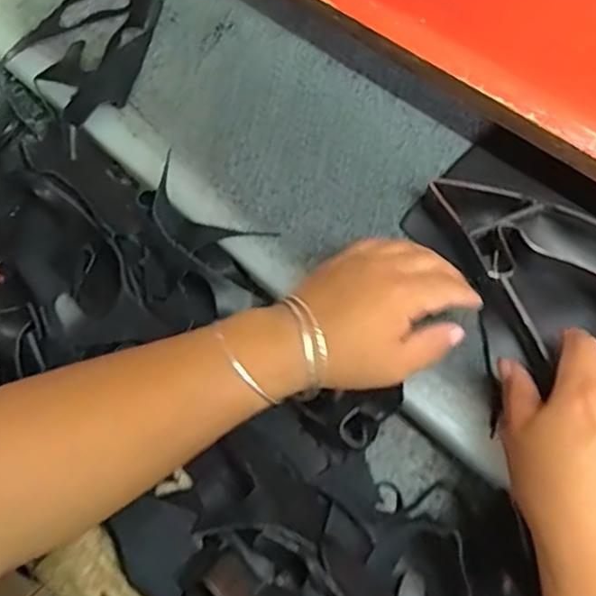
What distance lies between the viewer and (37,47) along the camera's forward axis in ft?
1.830

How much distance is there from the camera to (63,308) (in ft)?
1.563

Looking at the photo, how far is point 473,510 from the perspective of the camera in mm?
460

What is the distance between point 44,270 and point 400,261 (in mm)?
340

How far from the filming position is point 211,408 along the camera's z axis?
1.232 feet

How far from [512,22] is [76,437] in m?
0.384

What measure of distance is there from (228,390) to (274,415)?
0.093 meters

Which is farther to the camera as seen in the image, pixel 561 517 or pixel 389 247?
pixel 389 247

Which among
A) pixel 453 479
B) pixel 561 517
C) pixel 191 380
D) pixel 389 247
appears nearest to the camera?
pixel 561 517

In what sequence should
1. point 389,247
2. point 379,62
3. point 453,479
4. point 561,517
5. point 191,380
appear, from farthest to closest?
point 379,62, point 453,479, point 389,247, point 191,380, point 561,517

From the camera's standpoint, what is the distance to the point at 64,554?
40.6 cm

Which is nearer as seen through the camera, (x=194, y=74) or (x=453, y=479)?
(x=453, y=479)

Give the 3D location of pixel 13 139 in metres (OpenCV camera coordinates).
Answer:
(-0.274, -0.154, 0.571)

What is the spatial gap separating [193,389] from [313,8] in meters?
0.347

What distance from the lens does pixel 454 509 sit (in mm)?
463

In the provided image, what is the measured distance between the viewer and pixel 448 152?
0.519m

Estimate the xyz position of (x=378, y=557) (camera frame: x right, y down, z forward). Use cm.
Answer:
(5.1, 16.0, 42.9)

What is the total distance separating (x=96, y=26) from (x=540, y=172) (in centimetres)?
43.8

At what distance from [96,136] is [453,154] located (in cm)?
31.7

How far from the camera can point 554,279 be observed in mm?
475

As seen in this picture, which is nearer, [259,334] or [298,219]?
[259,334]

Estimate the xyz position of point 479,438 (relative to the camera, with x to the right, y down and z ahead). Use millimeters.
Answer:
(122, 90, 443)

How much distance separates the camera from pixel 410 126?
53.0 cm
